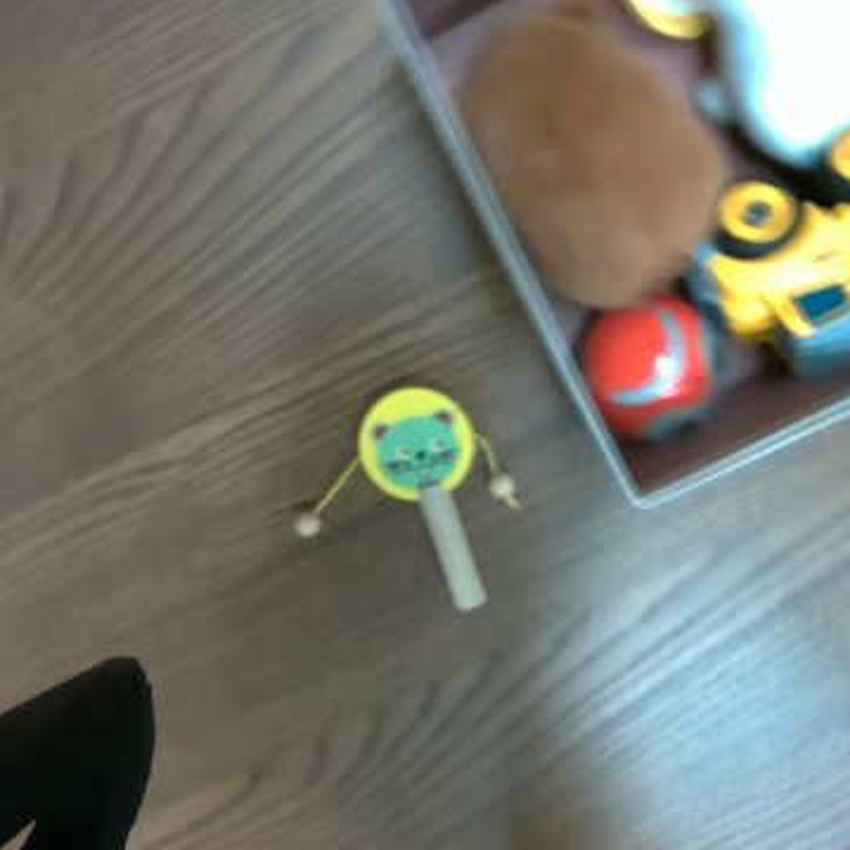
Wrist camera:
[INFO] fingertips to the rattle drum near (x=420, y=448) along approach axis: 231 mm
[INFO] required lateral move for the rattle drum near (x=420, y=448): left
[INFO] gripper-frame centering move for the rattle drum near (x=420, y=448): left: 49 mm, down: 87 mm
